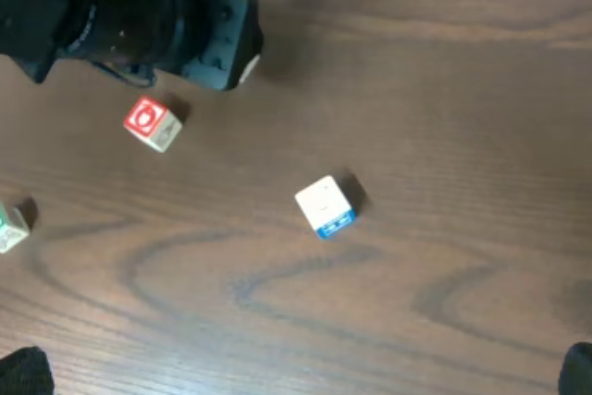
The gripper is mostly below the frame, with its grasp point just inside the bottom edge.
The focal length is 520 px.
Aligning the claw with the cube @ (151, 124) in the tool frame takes 121 millimetres to the left and 52 millimetres down.
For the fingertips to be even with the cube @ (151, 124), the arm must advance 334 millimetres.
